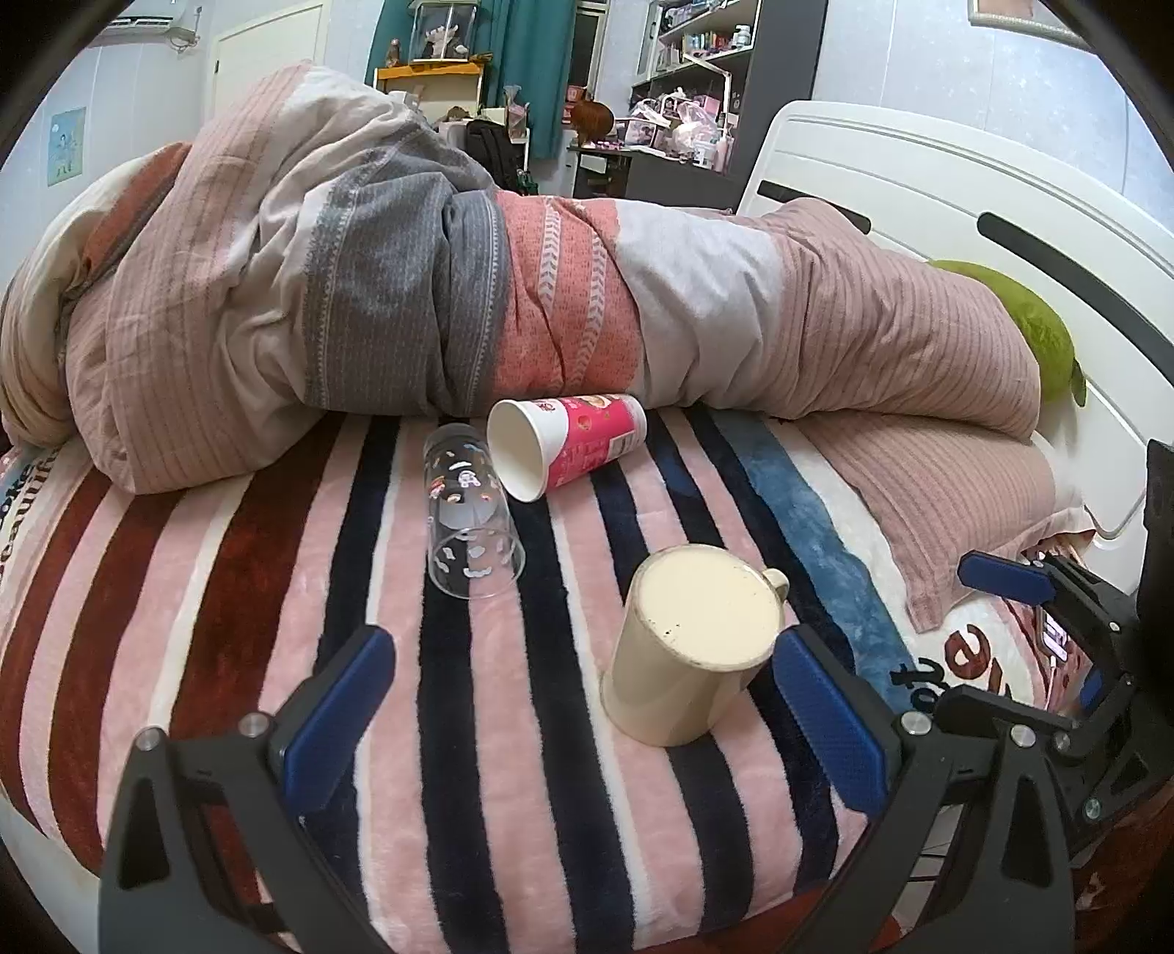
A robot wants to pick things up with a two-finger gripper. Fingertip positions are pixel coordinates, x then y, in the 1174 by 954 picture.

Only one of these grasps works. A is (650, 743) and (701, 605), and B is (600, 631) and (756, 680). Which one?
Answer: B

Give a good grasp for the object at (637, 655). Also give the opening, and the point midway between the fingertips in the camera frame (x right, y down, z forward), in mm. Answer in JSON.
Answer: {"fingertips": [[618, 593], [757, 682]], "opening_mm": 90, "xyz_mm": [53, 75, 224]}

